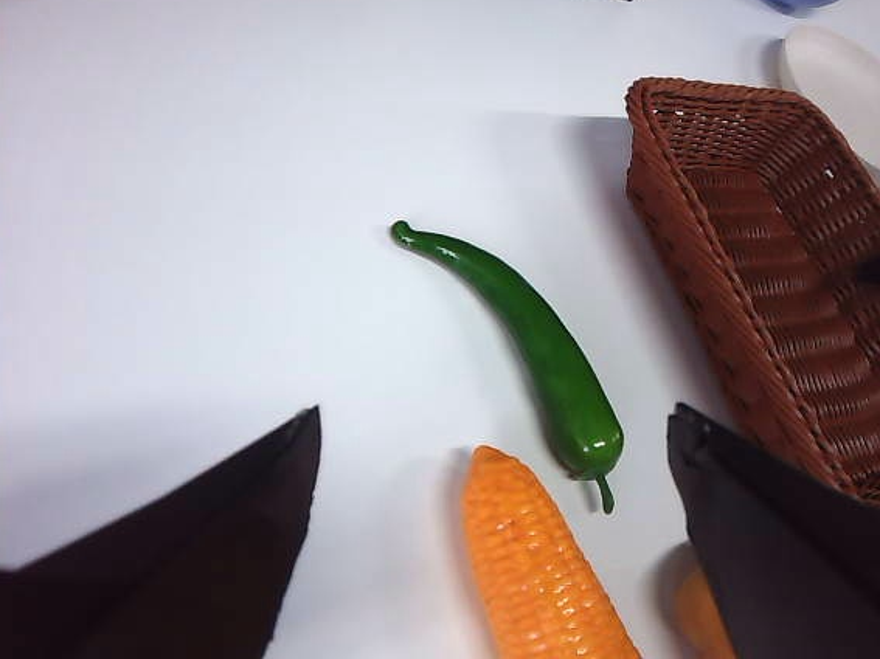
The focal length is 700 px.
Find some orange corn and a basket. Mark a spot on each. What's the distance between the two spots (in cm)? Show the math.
Orange corn: pixel (551, 611), depth ≈ 25.7 cm
Basket: pixel (848, 376), depth ≈ 44.9 cm
Difference in the image plane ≈ 21.2 cm
Depth difference = 44.9 - 25.7 = 19.2 cm
Straight-line distance = √(difference in the image plane² + depth difference²) = √(21.2² + 19.2²) = 28.6 cm
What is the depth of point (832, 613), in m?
0.08
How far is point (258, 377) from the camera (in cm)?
31.0
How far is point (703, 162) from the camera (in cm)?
50.6
